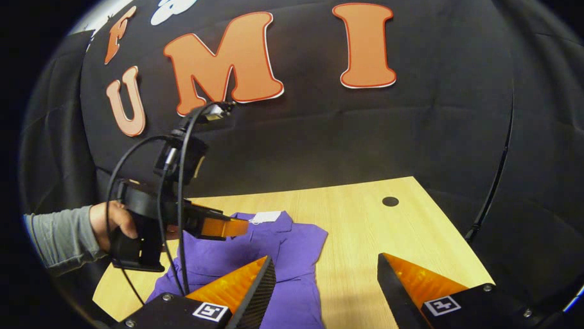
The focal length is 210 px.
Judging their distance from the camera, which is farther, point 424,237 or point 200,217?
point 424,237

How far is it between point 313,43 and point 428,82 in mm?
353

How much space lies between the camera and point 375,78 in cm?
48.3

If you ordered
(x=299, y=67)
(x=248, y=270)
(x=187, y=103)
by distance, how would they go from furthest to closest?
(x=187, y=103) → (x=299, y=67) → (x=248, y=270)

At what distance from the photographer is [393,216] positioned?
0.52 metres

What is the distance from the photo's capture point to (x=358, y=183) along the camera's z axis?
2.378ft

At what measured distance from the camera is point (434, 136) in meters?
0.56

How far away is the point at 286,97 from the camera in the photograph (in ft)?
1.77

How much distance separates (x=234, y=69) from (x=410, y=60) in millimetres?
482

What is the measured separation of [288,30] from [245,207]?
0.64 m

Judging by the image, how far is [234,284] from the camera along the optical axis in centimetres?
10.5

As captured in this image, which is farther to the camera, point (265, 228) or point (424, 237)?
point (265, 228)

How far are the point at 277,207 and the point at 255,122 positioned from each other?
12.58 inches

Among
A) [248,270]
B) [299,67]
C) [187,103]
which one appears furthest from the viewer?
[187,103]

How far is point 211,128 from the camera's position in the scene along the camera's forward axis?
0.61m

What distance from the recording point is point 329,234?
1.672ft

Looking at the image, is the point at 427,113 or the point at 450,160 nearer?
the point at 427,113

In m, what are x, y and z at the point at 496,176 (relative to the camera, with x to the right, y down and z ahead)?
(0.812, 0.046, 0.521)

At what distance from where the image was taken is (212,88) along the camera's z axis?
52.7cm

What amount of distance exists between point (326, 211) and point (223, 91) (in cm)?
50.5

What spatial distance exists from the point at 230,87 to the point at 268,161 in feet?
0.97

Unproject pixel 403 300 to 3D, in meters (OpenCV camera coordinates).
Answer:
(0.056, 0.082, 0.075)

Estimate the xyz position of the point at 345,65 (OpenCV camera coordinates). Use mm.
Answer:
(132, -296, 470)
